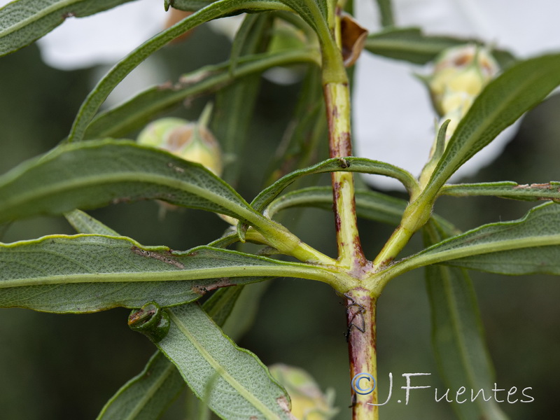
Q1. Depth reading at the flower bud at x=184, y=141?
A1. The flower bud at x=184, y=141 sits about 0.172 m away.

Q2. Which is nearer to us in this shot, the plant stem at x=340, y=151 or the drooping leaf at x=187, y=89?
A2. The plant stem is nearer.

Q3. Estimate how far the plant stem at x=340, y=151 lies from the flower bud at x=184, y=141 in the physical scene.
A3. 0.057 m

